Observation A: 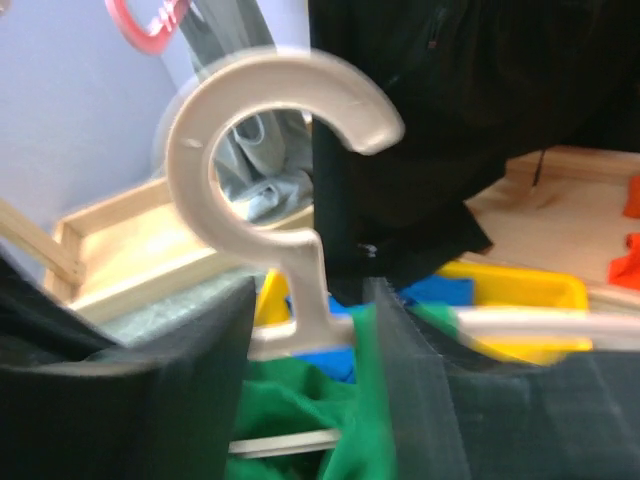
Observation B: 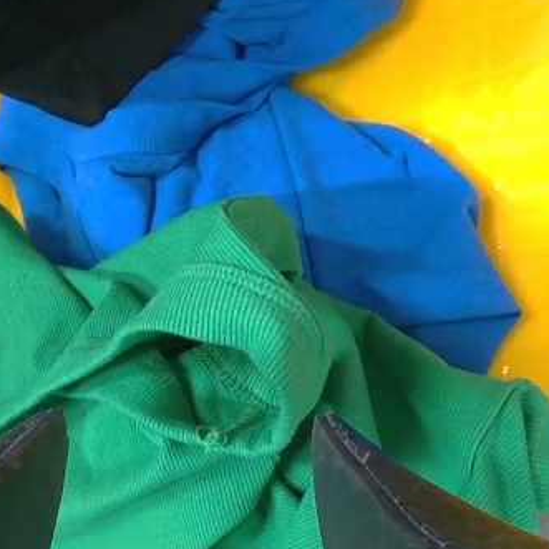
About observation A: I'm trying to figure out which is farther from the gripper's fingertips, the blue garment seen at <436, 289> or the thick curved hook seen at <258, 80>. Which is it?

the blue garment

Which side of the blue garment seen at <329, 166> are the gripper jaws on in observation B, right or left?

left

